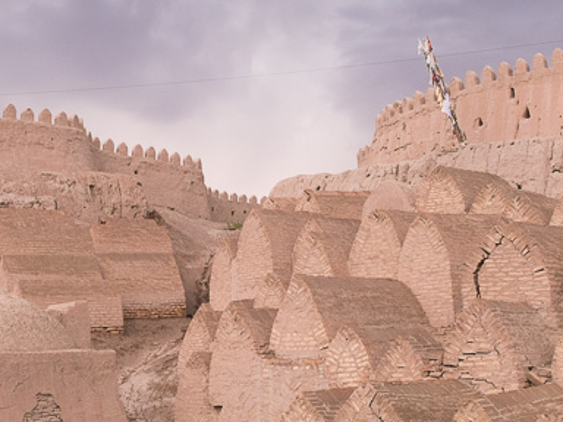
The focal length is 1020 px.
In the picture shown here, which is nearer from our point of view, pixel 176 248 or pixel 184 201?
pixel 176 248

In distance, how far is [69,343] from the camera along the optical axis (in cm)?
1440

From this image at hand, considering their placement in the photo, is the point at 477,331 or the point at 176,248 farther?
the point at 176,248

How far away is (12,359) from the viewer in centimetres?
1266

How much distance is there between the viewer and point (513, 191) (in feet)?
52.5

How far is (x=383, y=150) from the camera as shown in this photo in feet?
102

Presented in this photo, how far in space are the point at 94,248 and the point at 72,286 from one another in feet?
7.70

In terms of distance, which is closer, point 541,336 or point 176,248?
point 541,336

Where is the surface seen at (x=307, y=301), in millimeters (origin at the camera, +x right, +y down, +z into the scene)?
(345, 1212, 13660)

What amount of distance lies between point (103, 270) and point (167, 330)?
1.84 metres

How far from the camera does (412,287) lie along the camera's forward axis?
14.5m

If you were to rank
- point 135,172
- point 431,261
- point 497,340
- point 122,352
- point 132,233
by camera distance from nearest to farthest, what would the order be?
point 497,340 < point 431,261 < point 122,352 < point 132,233 < point 135,172

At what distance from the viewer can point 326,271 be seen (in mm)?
15802

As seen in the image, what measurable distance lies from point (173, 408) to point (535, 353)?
6759 mm

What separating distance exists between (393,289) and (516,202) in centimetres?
271

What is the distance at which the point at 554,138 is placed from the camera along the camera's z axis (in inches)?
931

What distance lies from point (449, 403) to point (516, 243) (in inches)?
119

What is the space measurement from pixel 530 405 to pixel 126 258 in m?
12.7

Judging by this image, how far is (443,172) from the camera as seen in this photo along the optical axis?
16.7 metres

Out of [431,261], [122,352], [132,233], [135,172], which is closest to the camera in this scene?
[431,261]

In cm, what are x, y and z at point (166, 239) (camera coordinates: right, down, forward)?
(-261, 65, 2310)

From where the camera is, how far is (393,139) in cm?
3050

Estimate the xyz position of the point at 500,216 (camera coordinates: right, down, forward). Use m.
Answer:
(3.26, 0.08, 15.13)
